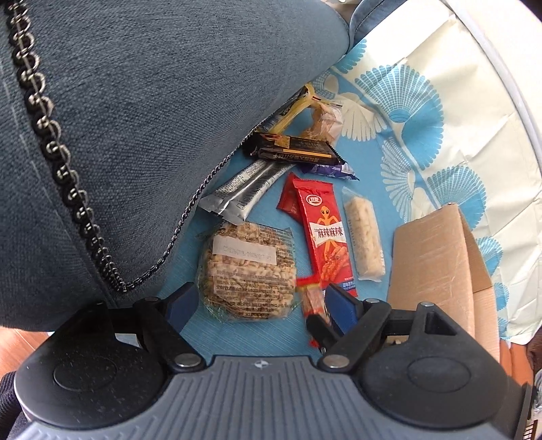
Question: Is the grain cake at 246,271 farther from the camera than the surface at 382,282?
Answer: Nope

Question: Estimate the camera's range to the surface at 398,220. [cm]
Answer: About 45.0 cm

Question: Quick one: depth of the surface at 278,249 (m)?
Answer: About 0.211 m

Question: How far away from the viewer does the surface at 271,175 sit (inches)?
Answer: About 10.3 in

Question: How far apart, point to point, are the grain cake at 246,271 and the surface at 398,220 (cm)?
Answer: About 39.0 cm

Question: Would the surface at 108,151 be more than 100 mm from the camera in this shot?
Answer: Nope

